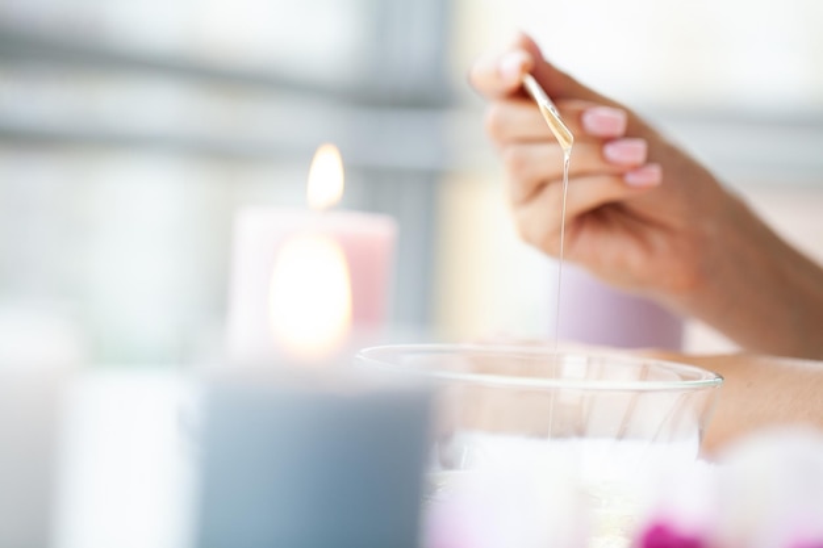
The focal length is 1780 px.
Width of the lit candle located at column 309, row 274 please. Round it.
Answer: 7 centimetres
